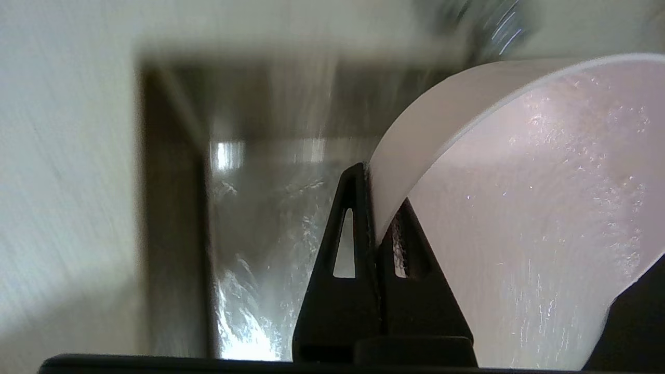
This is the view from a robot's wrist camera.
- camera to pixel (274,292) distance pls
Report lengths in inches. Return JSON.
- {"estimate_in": 17.0}
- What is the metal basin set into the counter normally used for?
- It is normally used for washing things such as dishes or hands.
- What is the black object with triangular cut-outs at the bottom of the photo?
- It is a gripper with two black fingers.
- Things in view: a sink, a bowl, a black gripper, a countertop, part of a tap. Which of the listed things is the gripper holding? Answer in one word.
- Bowl
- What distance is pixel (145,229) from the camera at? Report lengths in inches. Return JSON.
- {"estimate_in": 9.1}
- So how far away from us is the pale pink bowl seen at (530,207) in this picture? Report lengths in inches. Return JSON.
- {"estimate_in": 6.5}
